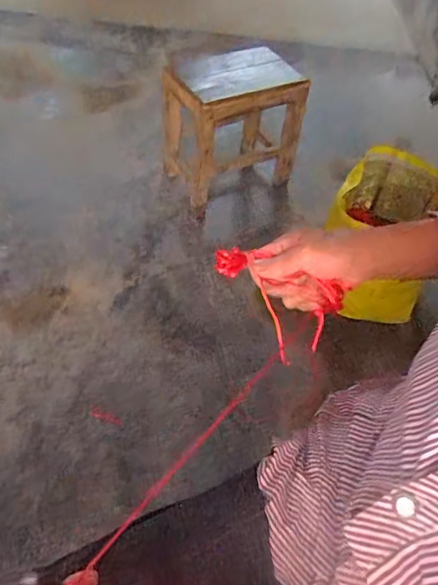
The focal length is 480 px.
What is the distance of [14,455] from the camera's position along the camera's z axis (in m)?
0.777

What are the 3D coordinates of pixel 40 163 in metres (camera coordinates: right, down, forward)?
(-0.480, -0.349, 1.260)

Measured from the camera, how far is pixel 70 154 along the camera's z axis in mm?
1291

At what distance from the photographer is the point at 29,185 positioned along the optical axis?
1243 millimetres

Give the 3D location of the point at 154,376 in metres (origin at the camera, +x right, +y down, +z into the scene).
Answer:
(-0.118, 0.150, 0.889)

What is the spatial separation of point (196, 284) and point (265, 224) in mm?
284

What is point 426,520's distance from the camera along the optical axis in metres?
0.292

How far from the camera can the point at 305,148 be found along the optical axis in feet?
4.338

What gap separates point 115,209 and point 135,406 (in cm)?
49.8

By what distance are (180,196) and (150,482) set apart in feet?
2.157

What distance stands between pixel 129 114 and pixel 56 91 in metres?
0.226

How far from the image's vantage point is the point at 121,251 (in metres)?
1.073

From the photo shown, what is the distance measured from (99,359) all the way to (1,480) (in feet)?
0.788

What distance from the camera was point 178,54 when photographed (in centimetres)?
147.0

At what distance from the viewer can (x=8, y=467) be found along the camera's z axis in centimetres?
76.6

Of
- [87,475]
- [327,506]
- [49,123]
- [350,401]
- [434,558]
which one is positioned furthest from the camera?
[49,123]

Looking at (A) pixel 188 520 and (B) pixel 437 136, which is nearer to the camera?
(A) pixel 188 520

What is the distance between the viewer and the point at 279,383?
2.814ft

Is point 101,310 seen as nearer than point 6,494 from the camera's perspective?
No

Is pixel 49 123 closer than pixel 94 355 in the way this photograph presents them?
No

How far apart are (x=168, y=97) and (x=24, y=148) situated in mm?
476

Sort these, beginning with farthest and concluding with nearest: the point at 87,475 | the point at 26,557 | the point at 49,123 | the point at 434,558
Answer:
the point at 49,123 > the point at 87,475 > the point at 26,557 > the point at 434,558

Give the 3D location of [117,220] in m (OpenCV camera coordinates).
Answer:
(-0.238, -0.171, 1.113)
